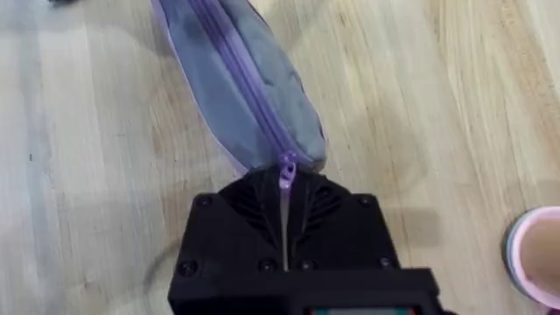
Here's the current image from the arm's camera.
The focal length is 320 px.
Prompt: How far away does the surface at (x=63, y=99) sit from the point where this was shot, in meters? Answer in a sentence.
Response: In camera coordinates, the surface at (x=63, y=99) has a depth of 0.29 m.

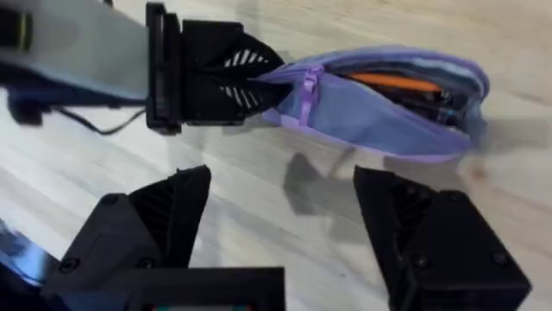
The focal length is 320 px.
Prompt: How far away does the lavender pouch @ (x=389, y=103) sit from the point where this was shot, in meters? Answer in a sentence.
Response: In camera coordinates, the lavender pouch @ (x=389, y=103) has a depth of 0.26 m.

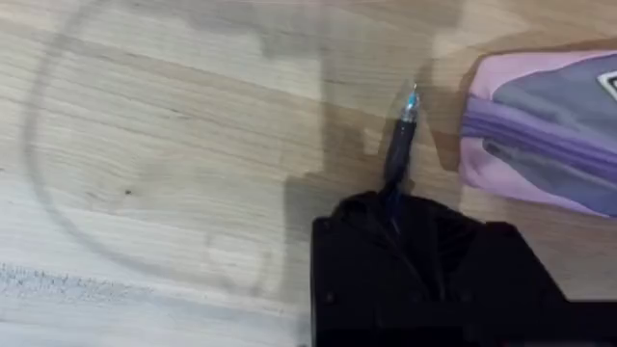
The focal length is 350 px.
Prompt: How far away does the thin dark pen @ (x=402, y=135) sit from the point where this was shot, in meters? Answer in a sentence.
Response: In camera coordinates, the thin dark pen @ (x=402, y=135) has a depth of 0.19 m.

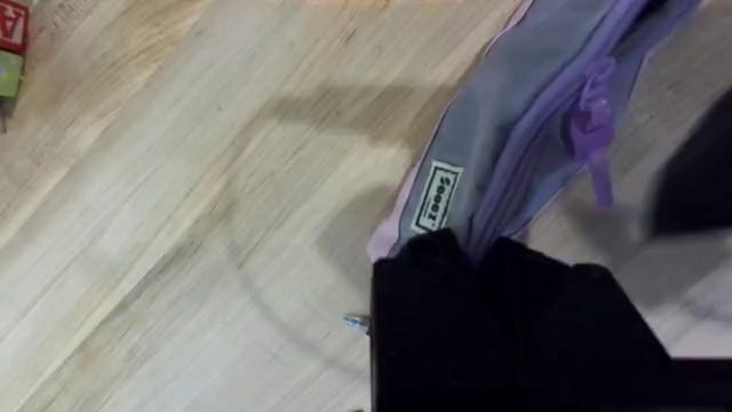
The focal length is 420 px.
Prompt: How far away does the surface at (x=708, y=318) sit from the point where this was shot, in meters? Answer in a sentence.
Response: In camera coordinates, the surface at (x=708, y=318) has a depth of 0.28 m.

